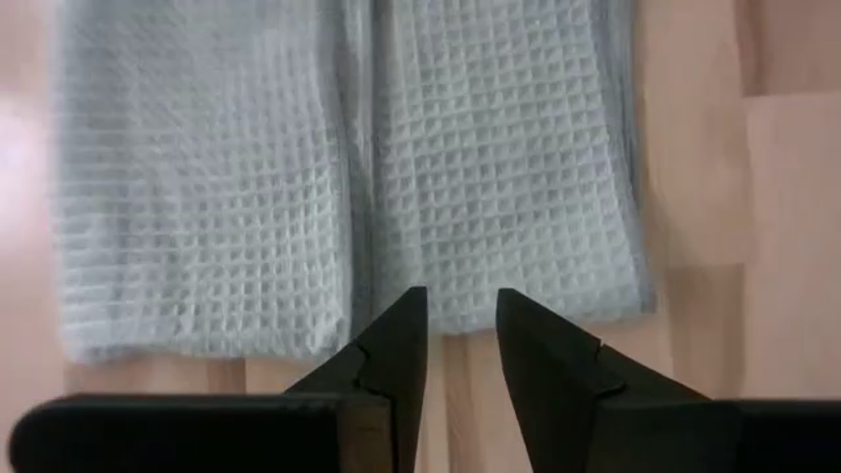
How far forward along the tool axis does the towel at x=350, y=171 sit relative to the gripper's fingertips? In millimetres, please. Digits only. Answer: 85
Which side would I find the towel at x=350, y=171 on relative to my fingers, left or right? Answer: left
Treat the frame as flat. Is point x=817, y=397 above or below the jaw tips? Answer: below
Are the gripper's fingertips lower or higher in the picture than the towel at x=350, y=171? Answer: lower
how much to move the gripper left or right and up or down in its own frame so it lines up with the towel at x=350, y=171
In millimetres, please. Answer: left 42, up 21
